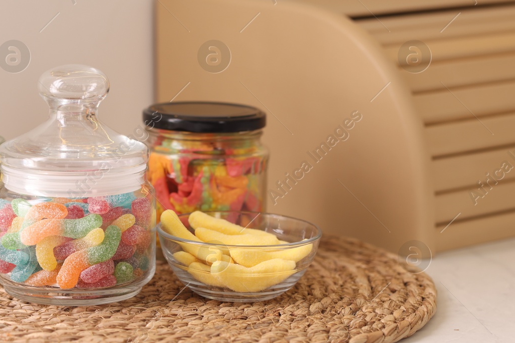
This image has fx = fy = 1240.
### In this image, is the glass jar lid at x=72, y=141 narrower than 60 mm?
No.

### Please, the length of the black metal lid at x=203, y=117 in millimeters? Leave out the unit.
81

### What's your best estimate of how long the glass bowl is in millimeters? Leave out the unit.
87

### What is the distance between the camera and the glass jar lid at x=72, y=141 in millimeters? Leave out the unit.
741

